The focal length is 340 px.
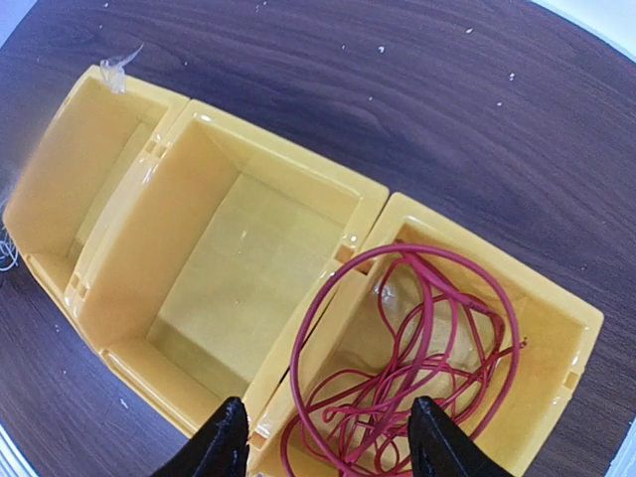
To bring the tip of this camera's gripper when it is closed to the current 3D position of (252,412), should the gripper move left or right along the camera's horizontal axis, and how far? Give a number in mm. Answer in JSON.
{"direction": "left", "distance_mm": 31}

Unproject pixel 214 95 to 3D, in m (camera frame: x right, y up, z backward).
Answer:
(-0.093, 0.120, -0.261)

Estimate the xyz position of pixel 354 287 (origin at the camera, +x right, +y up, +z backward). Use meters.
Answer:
(0.013, -0.020, -0.134)

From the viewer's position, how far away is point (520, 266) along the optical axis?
0.128 m

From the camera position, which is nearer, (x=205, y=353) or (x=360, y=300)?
(x=360, y=300)

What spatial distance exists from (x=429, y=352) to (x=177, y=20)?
0.399m

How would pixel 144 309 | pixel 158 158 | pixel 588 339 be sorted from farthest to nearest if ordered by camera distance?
1. pixel 144 309
2. pixel 158 158
3. pixel 588 339

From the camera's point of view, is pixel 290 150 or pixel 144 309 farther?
pixel 144 309

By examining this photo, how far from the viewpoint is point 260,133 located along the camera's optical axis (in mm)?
156

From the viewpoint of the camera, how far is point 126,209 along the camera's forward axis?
0.157 metres

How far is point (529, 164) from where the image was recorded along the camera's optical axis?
21.4 centimetres

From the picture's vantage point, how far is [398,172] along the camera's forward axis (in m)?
0.225

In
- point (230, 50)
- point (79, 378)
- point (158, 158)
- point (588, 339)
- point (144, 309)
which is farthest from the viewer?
point (230, 50)

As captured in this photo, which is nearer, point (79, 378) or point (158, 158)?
point (158, 158)

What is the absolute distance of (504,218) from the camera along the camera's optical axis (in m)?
0.209

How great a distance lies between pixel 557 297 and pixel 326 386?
0.462ft

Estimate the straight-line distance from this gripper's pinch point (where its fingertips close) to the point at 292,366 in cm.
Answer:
3.6

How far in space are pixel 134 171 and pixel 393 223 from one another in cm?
13.7

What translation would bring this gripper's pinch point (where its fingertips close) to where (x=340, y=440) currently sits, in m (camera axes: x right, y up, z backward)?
(0.009, -0.073, -0.092)

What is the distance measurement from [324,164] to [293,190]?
0.183ft

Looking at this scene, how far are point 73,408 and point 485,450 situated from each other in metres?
0.322

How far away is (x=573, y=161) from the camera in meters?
0.209

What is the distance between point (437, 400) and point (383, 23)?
0.300 m

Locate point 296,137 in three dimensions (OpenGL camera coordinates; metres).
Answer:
(-0.019, 0.073, -0.241)

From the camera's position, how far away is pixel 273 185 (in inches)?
8.59

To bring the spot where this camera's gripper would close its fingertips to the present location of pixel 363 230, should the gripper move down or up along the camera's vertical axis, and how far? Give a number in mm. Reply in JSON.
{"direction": "up", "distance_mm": 57}

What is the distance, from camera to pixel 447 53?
24.2cm
